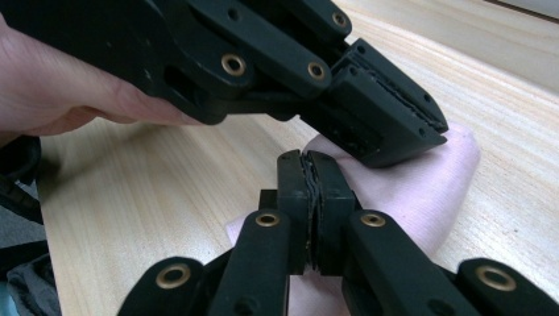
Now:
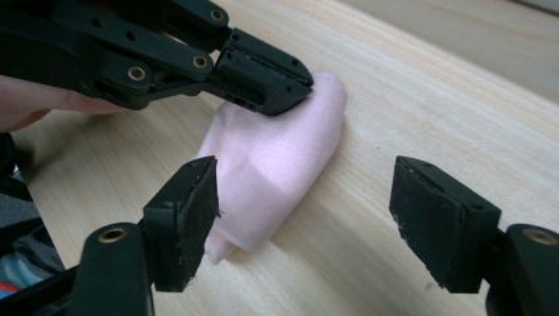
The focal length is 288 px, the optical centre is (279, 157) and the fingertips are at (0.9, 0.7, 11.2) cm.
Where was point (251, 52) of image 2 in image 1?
[377, 72]
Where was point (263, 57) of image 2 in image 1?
[391, 82]
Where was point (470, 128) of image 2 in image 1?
out of view
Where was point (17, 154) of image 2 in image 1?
[41, 164]
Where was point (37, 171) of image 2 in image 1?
[56, 187]
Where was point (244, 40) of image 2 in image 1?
[371, 55]
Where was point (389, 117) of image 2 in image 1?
[527, 190]
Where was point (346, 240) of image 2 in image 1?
out of view
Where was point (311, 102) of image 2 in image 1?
[438, 161]
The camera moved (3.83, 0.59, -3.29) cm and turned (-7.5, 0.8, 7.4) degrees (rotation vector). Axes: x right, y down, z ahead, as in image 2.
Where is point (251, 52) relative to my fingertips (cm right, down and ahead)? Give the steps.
Match in image 1: (377, 72)
Lens distortion: small
Corrected for the turn = (377, 72) rotated by (7.5, -0.8, -7.4) degrees = (363, 17)
Parallax in x = 363 - 251 = 112 px
Pixels from centre = 363 - 279 = 84 px
Depth = (focal length * move right - pixels from centre * move ahead) / parallax = (288 * 3.83 - 84 * (-3.29)) / 112 = (1103.04 - (-276.36)) / 112 = 1379.4 / 112 = 12.3 cm
Right of the camera = (x - centre x) * depth / focal length = (251 - 279) * 12.3 / 288 = -1.2 cm
Down from the camera = (y - centre y) * depth / focal length = (52 - 157) * 12.3 / 288 = -4.5 cm
From the fingertips = (right, down, depth) - fingertips = (-1.2, -4.5, 12.3) - (0.9, 0.7, 11.2) = (-2.1, -5.2, 1.1) cm
Between the fingers? no
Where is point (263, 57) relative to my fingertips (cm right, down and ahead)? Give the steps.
Match in image 1: (391, 82)
Lens distortion: small
Corrected for the turn = (391, 82) rotated by (7.5, -0.8, -7.4) degrees = (378, 26)
Parallax in x = 378 - 263 = 115 px
Pixels from centre = 378 - 279 = 99 px
Depth = (focal length * move right - pixels from centre * move ahead) / parallax = (288 * 3.83 - 99 * (-3.29)) / 115 = (1103.04 - (-325.71)) / 115 = 1428.75 / 115 = 12.4 cm
Right of the camera = (x - centre x) * depth / focal length = (263 - 279) * 12.4 / 288 = -0.7 cm
Down from the camera = (y - centre y) * depth / focal length = (57 - 157) * 12.4 / 288 = -4.3 cm
From the fingertips = (right, down, depth) - fingertips = (-0.7, -4.3, 12.4) - (0.9, 0.7, 11.2) = (-1.6, -5.0, 1.2) cm
Between the fingers? no
